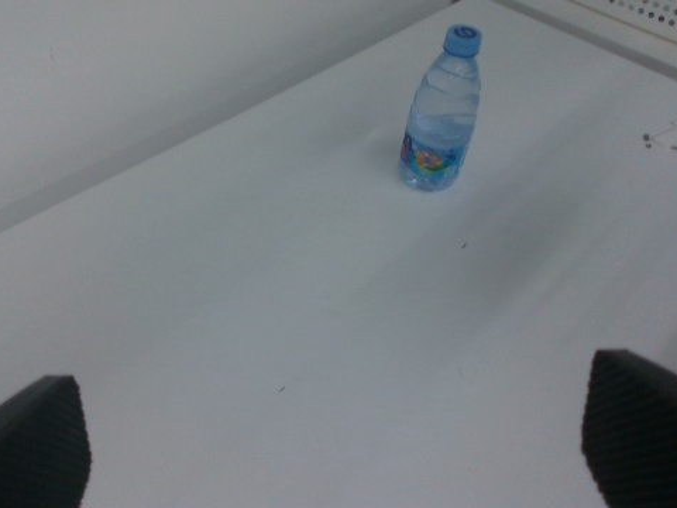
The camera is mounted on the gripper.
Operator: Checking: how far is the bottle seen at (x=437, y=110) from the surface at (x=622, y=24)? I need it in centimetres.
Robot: The 3D distance between the bottle seen at (x=437, y=110) and the surface at (x=622, y=24) comes to 49.6 centimetres.
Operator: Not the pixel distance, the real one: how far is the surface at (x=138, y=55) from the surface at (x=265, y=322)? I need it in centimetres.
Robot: The distance of the surface at (x=138, y=55) from the surface at (x=265, y=322) is about 32.7 centimetres.
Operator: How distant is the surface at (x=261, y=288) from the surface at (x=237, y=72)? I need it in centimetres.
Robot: Measured in 3D, the distance from the surface at (x=237, y=72) to the surface at (x=261, y=288) is 33.7 centimetres.
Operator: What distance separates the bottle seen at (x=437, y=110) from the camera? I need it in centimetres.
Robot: The distance from the camera to the bottle seen at (x=437, y=110) comes out to 59.6 centimetres.
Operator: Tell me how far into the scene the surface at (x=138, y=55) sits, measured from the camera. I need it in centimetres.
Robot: The distance between the lens and the surface at (x=138, y=55) is 66.4 centimetres.
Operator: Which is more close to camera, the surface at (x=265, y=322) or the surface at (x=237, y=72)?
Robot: Of the surface at (x=265, y=322) and the surface at (x=237, y=72), nearest the camera position is the surface at (x=265, y=322).
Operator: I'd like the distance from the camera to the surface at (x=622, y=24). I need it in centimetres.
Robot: The camera sees the surface at (x=622, y=24) at a depth of 93.2 centimetres.
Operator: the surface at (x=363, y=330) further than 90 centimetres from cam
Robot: no
